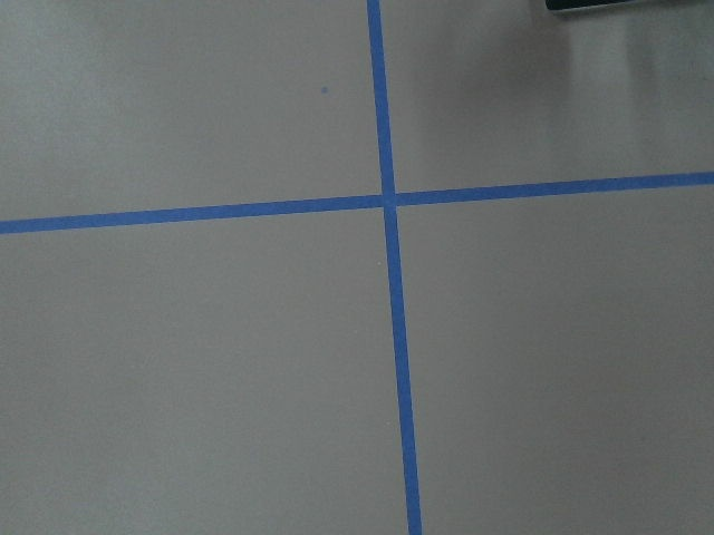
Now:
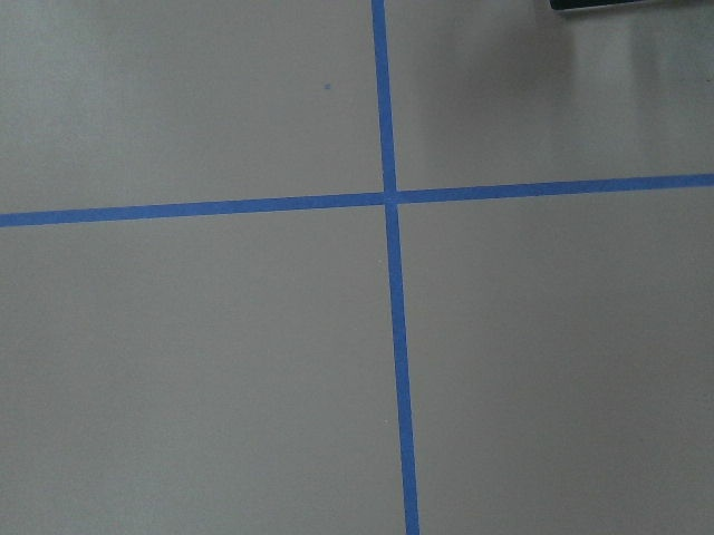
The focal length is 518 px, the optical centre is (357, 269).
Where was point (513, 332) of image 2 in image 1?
[513, 333]
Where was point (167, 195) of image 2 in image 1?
[166, 200]
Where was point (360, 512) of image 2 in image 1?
[363, 514]
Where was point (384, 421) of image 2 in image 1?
[385, 423]
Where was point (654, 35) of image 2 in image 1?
[650, 33]
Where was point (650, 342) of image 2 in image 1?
[650, 341]
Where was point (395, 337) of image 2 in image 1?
[395, 339]
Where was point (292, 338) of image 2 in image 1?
[293, 341]
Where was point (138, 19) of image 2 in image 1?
[135, 25]
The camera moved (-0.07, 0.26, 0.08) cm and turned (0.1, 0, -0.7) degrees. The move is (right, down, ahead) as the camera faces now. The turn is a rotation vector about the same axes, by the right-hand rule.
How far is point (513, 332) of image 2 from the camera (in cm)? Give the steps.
Same point in image 1: (513, 333)
Lens distortion: small
With the camera's turn undone = (513, 333) rotated by (-0.1, 0, 0.7) degrees = (512, 336)
Disparity in y = 336 - 332 = 4 px, too small to triangulate
Depth ≈ 39.7 cm
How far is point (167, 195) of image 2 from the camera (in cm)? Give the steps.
Same point in image 1: (166, 200)
Lens distortion: small
With the camera's turn undone = (166, 200) rotated by (-0.1, 0, 0.7) degrees = (167, 199)
Disparity in y = 199 - 195 = 4 px, too small to triangulate
Depth ≈ 40.5 cm
